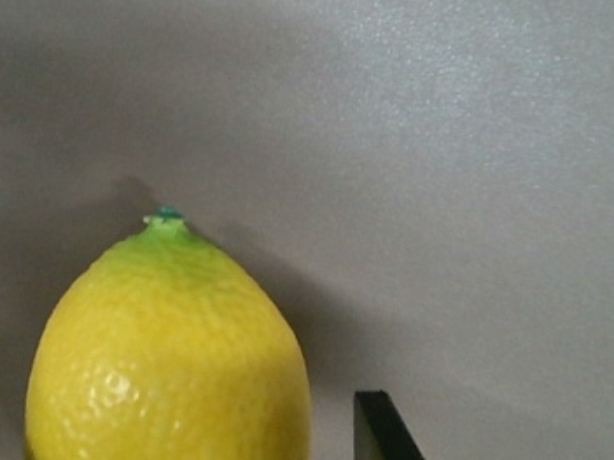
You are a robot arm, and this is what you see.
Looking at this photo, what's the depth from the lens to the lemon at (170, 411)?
12.1 cm
